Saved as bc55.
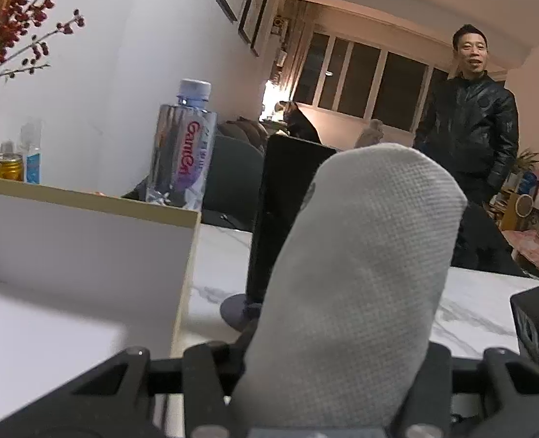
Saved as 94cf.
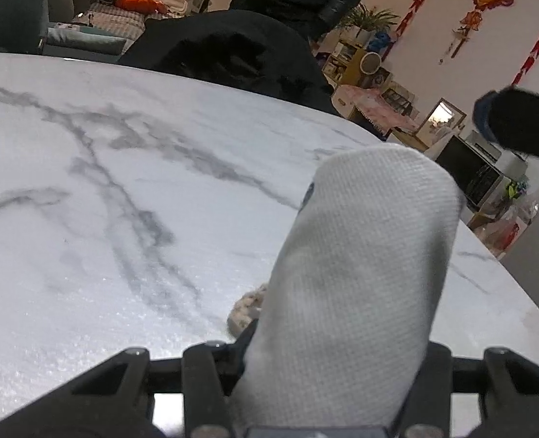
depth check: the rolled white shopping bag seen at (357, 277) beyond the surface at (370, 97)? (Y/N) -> N.
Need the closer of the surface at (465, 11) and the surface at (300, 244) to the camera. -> The surface at (300, 244).
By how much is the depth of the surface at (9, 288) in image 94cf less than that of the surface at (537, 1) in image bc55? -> 2.09 m.
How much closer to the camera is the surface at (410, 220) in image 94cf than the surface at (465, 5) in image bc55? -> 2.99 m.
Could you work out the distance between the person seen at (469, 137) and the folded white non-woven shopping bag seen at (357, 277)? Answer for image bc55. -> Around 1.72 m.
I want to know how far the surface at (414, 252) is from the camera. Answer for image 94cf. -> Around 0.08 m.
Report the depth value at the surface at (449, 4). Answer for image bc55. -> Around 3.17 m.
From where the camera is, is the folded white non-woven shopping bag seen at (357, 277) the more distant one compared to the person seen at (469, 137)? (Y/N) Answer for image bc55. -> N.
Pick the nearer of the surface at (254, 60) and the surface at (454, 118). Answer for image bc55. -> The surface at (454, 118).
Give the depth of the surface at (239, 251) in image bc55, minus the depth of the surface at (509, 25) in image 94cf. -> -1.43 m.
